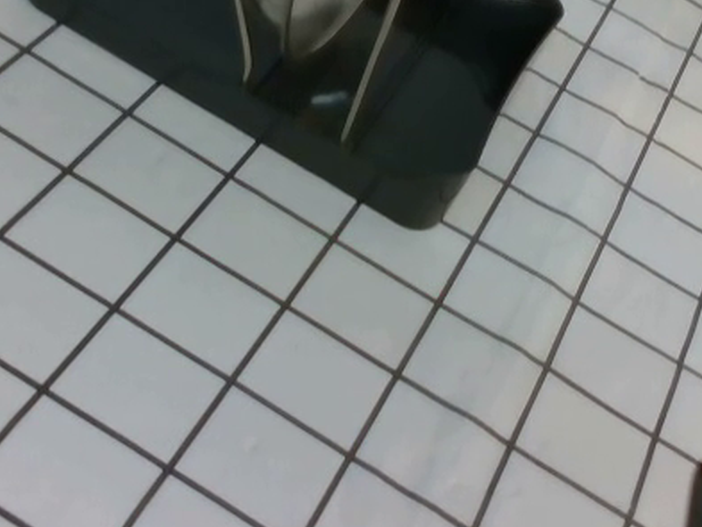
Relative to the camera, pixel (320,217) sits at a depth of 432 mm.
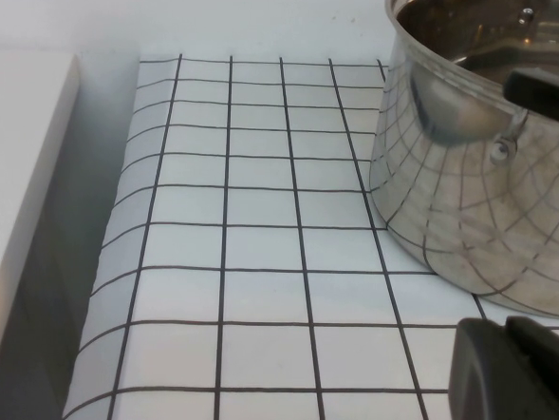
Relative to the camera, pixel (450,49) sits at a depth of 422 mm.
